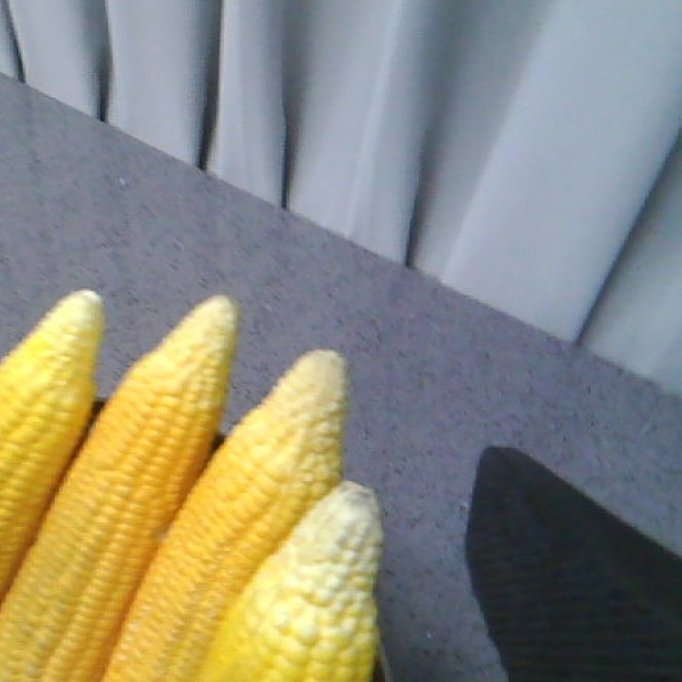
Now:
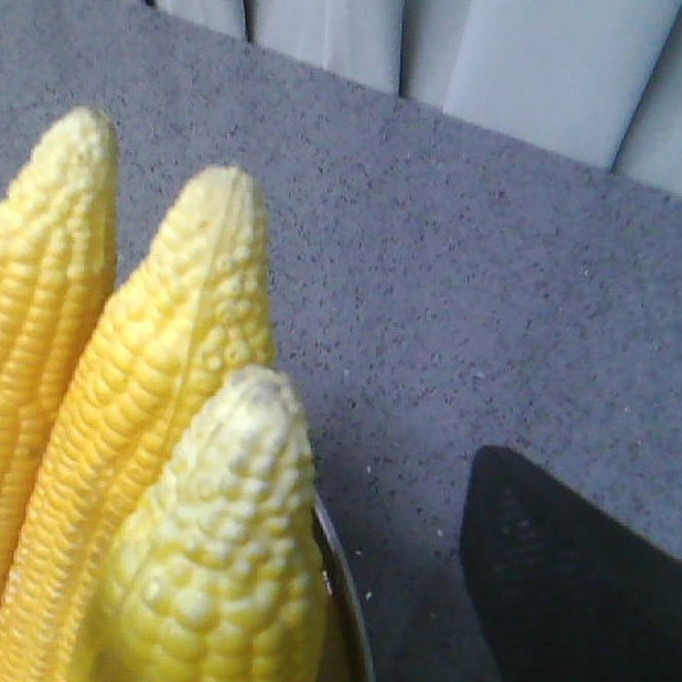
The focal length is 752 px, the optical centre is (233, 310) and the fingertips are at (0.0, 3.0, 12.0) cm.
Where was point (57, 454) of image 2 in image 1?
[186, 534]
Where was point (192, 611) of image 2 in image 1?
[304, 633]
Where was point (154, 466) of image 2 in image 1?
[261, 545]
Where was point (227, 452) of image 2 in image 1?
[335, 533]
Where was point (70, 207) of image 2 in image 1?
[208, 361]
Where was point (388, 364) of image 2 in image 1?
[391, 490]
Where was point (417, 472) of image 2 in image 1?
[412, 584]
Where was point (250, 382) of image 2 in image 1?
[350, 491]
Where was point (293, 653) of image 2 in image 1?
[359, 668]
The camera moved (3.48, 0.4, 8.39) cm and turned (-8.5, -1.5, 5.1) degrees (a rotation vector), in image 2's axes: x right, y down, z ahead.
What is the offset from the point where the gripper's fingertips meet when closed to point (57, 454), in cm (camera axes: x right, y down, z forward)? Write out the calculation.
Match in image 1: (186, 534)
Lens distortion: small
With the camera's turn undone = (186, 534) rotated by (8.5, 1.5, -5.1) degrees = (222, 419)
Parallax in x = 222 - 57 = 165 px
Pixels from centre = 222 - 233 = -11 px
Depth = (focal length × move right - pixels from centre × move ahead) / parallax = (752 × 3.48 - (-11) × 8.39) / 165 = (2616.96 - (-92.29)) / 165 = 2709.25 / 165 = 16.4 cm
Right of the camera = (x - centre x) × depth / focal length = (57 - 233) × 16.4 / 752 = -3.8 cm
Down from the camera = (y - centre y) × depth / focal length = (454 - 310) × 16.4 / 752 = 3.1 cm
From the fingertips = (right, down, depth) - fingertips = (-3.8, 3.1, 16.4) - (0.0, 3.0, 12.0) = (-3.8, 0.1, 4.4) cm
Would the fingertips close on that exact spot? no
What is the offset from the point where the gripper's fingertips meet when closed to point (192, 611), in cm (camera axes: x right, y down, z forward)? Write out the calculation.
Match in image 1: (304, 633)
Lens distortion: small
With the camera's turn undone = (304, 633) rotated by (8.5, 1.5, -5.1) degrees = (342, 501)
Parallax in x = 342 - 192 = 150 px
Pixels from centre = 342 - 233 = 109 px
Depth = (focal length × move right - pixels from centre × move ahead) / parallax = (752 × 3.48 - 109 × 8.39) / 150 = (2616.96 - 914.51) / 150 = 1702.45 / 150 = 11.3 cm
Right of the camera = (x - centre x) × depth / focal length = (192 - 233) × 11.3 / 752 = -0.6 cm
Down from the camera = (y - centre y) × depth / focal length = (611 - 310) × 11.3 / 752 = 4.5 cm
From the fingertips = (right, down, depth) - fingertips = (-0.6, 4.5, 11.3) - (0.0, 3.0, 12.0) = (-0.6, 1.5, -0.7) cm
Would the fingertips close on that exact spot? maybe
